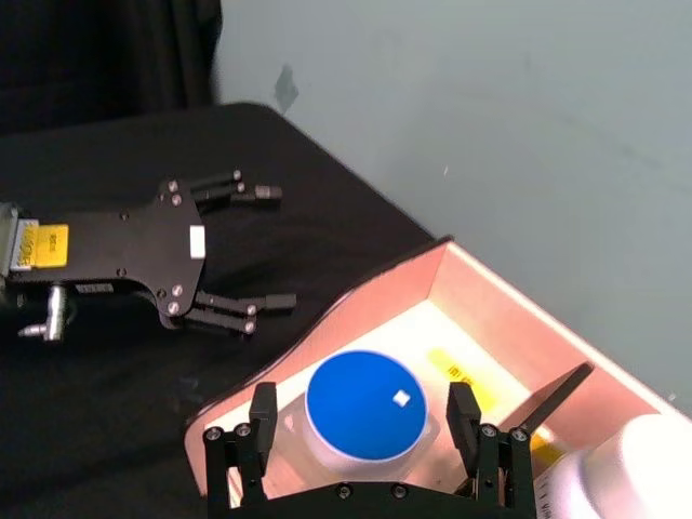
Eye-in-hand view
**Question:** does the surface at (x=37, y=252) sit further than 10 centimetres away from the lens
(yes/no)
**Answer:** yes

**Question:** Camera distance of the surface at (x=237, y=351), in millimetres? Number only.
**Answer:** 359

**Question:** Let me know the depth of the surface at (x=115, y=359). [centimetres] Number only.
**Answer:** 33.8

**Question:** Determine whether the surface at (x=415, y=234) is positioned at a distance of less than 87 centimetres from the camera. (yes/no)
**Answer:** yes

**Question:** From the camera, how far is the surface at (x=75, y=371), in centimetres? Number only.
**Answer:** 32.7

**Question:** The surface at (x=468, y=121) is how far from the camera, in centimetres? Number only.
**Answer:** 42.8

